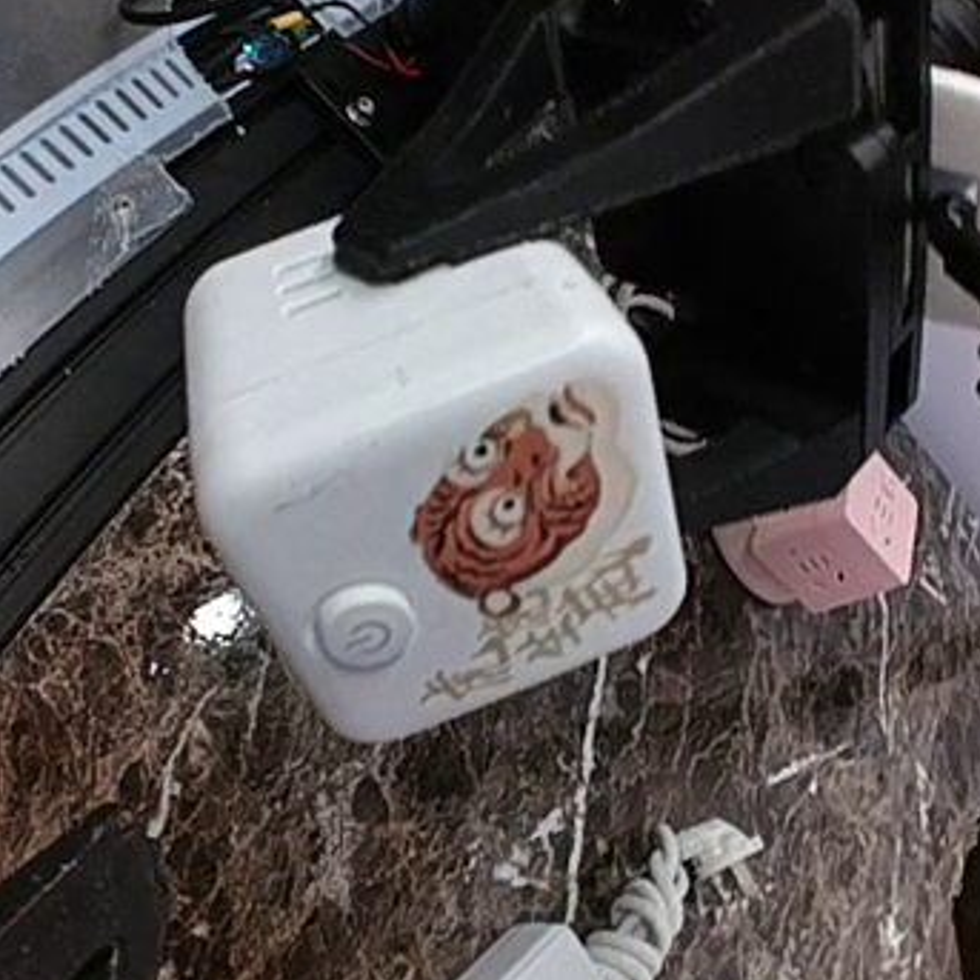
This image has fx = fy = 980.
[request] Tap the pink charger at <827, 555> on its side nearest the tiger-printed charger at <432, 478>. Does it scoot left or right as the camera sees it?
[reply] Right
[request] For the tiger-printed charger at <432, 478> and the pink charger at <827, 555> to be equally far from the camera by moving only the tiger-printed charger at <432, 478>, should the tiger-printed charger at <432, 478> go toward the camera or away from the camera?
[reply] Away from the camera
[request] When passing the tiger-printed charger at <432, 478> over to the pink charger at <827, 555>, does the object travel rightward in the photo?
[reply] Yes
